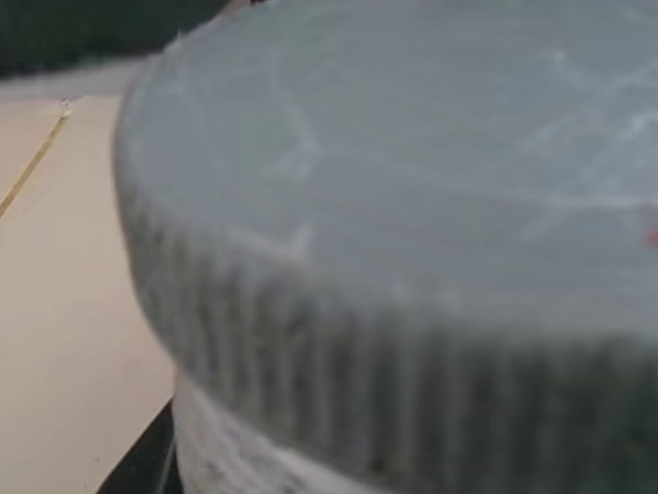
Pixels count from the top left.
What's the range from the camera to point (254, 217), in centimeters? 5.1 centimeters
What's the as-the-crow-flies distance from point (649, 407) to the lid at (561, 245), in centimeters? 1.1 centimeters
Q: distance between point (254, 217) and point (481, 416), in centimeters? 1.9 centimeters
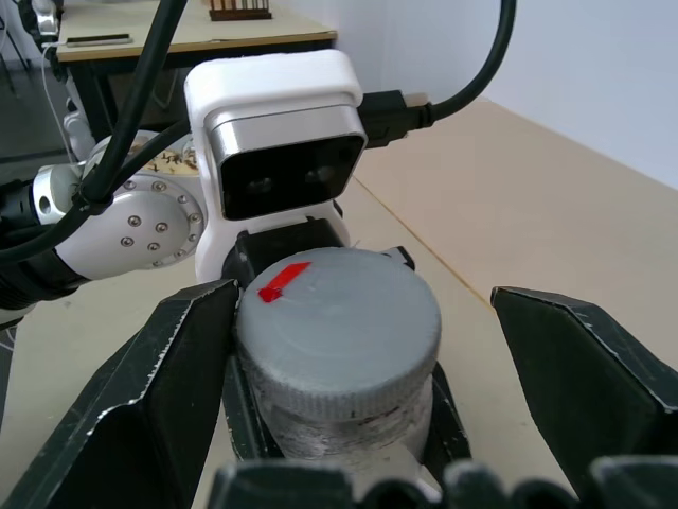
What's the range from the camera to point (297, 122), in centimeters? 10.8 centimeters
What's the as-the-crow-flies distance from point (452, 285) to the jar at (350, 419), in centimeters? 34.4 centimeters
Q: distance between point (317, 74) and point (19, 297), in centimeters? 20.9 centimeters
